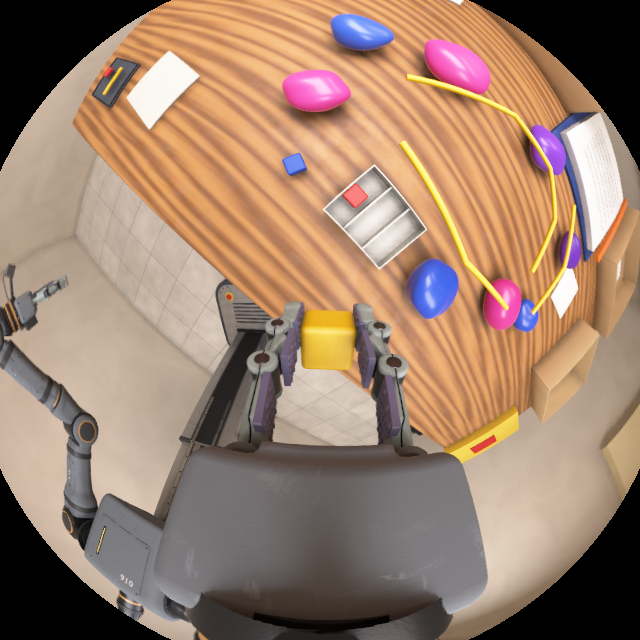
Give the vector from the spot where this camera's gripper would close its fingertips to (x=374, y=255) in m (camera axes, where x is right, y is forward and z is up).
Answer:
(0.107, 0.276, 0.140)

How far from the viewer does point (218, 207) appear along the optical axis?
37.4 centimetres

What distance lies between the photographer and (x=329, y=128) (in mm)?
288

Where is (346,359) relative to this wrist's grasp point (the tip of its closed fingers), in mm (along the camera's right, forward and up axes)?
(12, 0, -20)

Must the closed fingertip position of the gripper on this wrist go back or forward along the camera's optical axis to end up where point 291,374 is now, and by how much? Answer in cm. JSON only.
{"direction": "back", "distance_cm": 3.1}

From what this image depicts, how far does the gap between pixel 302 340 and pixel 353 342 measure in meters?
0.033

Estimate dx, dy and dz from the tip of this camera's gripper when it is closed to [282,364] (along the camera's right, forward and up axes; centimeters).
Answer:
(-2.4, -3.8, -1.6)

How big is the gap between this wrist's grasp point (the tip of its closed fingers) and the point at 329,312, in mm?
14

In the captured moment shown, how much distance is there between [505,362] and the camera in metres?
0.562

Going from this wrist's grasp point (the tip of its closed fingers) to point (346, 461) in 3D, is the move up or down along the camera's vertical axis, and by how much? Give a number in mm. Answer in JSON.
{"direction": "down", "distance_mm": 30}

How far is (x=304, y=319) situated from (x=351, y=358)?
41 mm

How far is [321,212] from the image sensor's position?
0.380m

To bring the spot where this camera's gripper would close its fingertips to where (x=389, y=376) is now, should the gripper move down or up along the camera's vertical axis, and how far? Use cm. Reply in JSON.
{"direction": "down", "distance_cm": 1.8}

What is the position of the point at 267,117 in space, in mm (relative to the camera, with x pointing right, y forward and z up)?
(-103, 274, 398)

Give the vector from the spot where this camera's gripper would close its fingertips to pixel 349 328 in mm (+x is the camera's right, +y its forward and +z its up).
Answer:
(13, -9, 1)

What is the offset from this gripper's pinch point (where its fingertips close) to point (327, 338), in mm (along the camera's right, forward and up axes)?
(-1, -8, -5)

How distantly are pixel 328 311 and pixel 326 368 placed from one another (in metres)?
0.040

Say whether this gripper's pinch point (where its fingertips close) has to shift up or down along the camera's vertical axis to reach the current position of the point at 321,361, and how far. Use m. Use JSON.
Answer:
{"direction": "down", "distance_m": 0.022}

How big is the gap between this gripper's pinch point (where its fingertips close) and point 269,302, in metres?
0.371

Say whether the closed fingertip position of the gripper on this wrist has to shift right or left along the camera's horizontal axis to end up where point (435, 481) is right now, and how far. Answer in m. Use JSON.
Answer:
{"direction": "right", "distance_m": 0.022}
